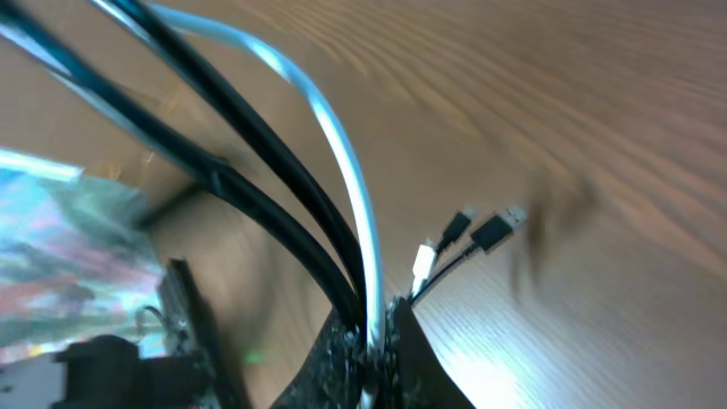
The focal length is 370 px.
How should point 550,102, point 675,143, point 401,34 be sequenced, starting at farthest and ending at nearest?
1. point 401,34
2. point 550,102
3. point 675,143

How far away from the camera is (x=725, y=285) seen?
0.646ft

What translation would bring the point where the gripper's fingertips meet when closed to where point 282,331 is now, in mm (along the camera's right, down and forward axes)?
(-87, 109, 316)

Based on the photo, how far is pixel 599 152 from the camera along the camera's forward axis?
25.0cm

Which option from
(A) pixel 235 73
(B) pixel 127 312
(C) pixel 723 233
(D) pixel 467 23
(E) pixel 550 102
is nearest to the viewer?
(C) pixel 723 233

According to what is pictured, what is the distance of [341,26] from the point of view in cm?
46.7

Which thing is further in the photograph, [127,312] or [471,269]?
[127,312]

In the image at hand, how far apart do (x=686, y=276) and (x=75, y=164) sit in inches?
38.23

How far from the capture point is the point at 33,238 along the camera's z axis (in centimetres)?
80.5

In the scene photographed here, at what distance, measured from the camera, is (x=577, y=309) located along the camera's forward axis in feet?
0.776

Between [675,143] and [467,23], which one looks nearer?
[675,143]

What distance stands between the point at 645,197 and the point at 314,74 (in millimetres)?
383

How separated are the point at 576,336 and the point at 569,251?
2.15 inches

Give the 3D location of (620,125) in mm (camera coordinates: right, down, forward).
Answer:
(175, -52, 245)

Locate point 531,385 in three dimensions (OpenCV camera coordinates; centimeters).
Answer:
(11.4, 12.2, 24.4)

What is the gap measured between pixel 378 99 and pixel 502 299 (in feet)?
0.775

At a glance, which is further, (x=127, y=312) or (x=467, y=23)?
(x=127, y=312)

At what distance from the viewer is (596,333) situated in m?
0.227

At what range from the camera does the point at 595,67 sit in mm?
263

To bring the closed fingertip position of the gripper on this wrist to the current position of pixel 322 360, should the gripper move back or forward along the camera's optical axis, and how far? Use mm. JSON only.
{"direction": "back", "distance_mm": 30}

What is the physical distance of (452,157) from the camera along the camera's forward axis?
321 mm

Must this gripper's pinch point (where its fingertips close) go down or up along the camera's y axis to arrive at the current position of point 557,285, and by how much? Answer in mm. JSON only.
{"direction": "down", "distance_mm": 21}

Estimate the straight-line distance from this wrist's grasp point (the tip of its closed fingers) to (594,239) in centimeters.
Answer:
21.1

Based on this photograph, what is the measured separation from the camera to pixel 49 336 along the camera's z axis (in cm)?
95.8

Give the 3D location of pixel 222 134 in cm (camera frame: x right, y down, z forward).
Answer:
(-22.7, -11.2, 60.4)

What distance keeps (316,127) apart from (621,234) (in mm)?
330

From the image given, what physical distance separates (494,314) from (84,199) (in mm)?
906
